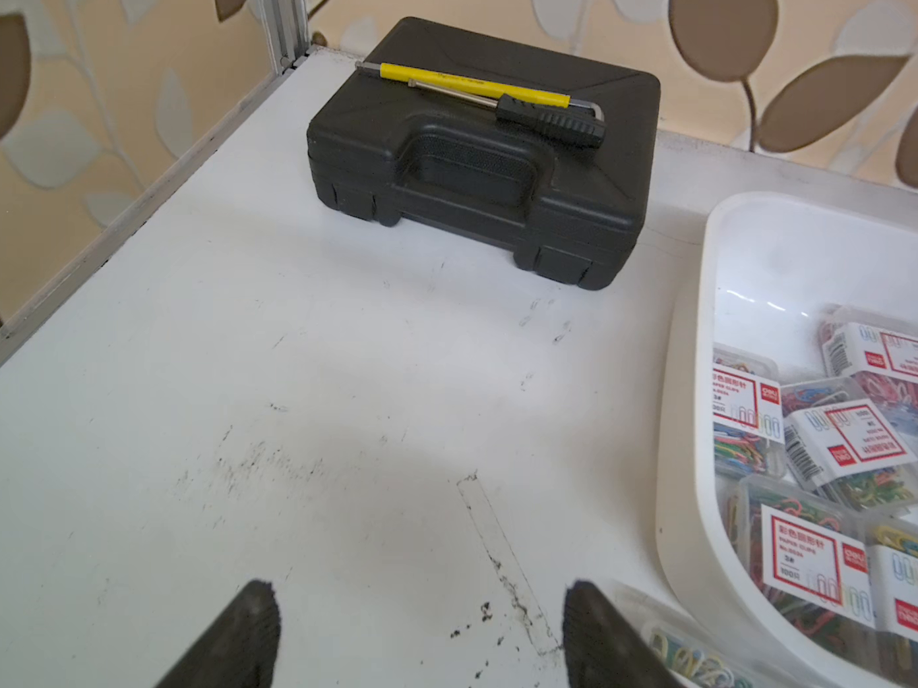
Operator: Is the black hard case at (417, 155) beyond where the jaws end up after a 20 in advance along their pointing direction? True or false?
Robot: False.
